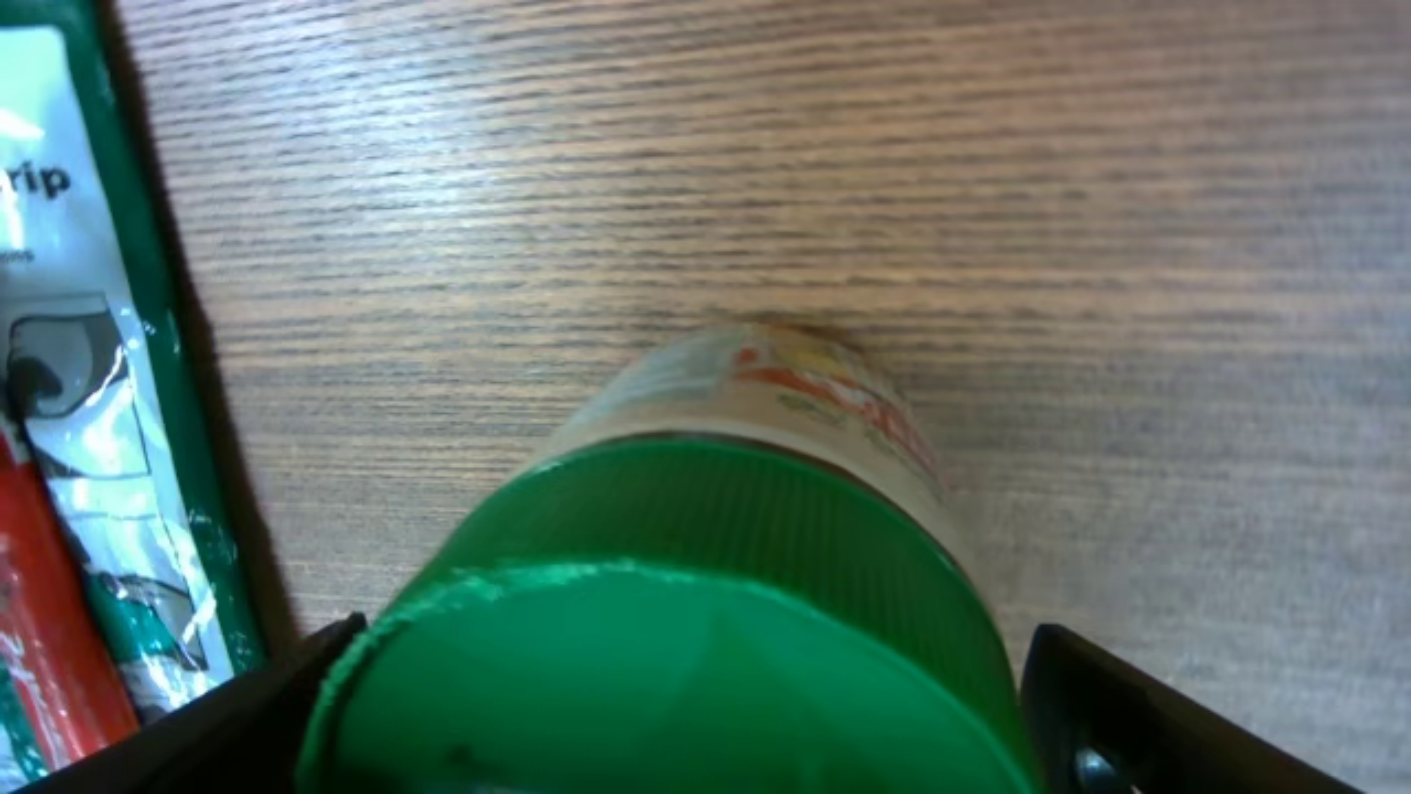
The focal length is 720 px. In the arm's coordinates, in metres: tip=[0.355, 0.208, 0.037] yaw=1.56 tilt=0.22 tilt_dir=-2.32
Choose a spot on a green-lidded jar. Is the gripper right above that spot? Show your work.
Green-lidded jar: pixel (693, 620)
Where the gripper would land: (738, 508)
Gap right in the picture ≈ 0.006 m (measured parallel to the ground, though from here the point appears left of the landing spot)
Gap up in the picture ≈ 0.030 m (measured parallel to the ground, though from here the point appears below the landing spot)
Picture right, in the arm's axes = (cos(yaw), sin(yaw)) = (cos(1.56), sin(1.56)) = (0.011, 1.000)
Picture up, in the arm's axes = (-sin(yaw), cos(yaw)) = (-1.000, 0.011)
Move = gap right × picture right + gap up × picture up = 0.006 × (0.011, 1.000) + 0.030 × (-1.000, 0.011) = (-0.030, 0.006) m
New position = tip + move = (0.355, 0.208) + (-0.030, 0.006) = (0.325, 0.214) m
Length of the move = √((-0.030)² + 0.006²) = 0.031 m
Lined up (within 0.02 m)? 0.031 ≥ 0.02, so no
